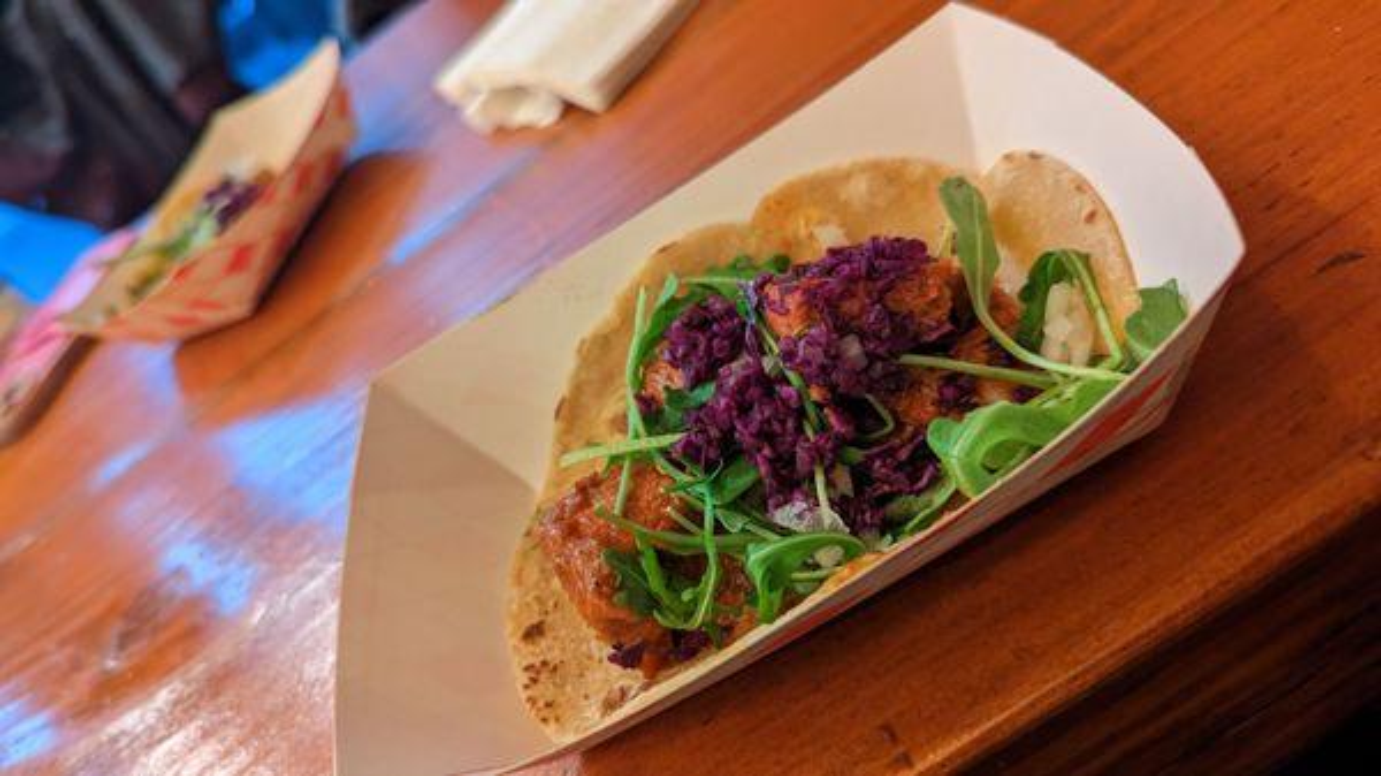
Query: length the flour tortilla located at x=804, y=238 please
Roughly is fine. Tell me briefly.
Result: Probably 15 cm.
Query: Does the fried chicken piece located at x=597, y=537 stretch wider than 1 cm? Yes or no?
Result: yes
Query: In the real world, how long is the taco located at x=809, y=406? Roughly is fine. Tell me briefly.
Result: Approximately 14 cm.
Query: how far the flour tortilla located at x=804, y=238 from the arugula leaf located at x=986, y=270
Roughly is fine. Tell me briefly.
Result: About 5 cm, straight-line.
Query: Say the depth of the arugula leaf located at x=986, y=270. Roughly is fine. Answer in a sentence.
Result: That's 30 cm.
